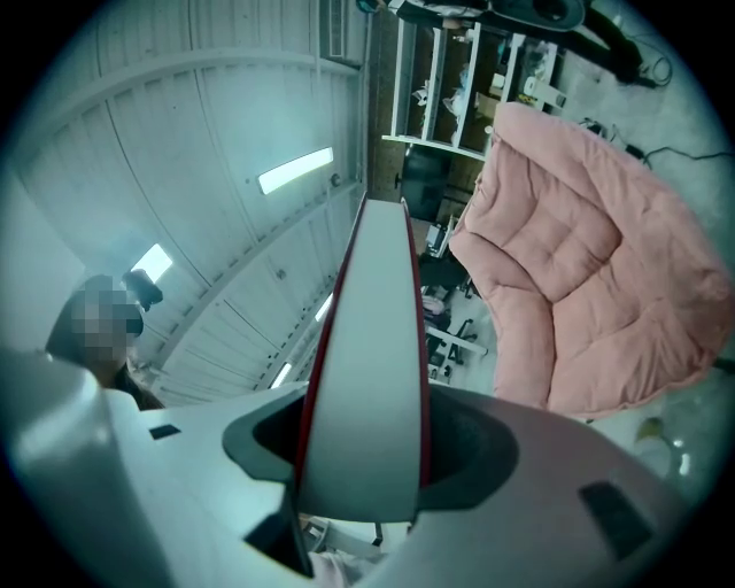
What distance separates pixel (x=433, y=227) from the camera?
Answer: 286.0 centimeters, roughly.
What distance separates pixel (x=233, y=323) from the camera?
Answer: 186.7 centimeters, roughly.
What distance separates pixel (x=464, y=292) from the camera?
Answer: 285.1 centimeters, roughly.
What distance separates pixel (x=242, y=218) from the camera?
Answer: 153.6 centimeters, roughly.
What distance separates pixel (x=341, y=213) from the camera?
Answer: 336.1 centimeters, roughly.
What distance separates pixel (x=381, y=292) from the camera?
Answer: 9.5 centimeters, roughly.
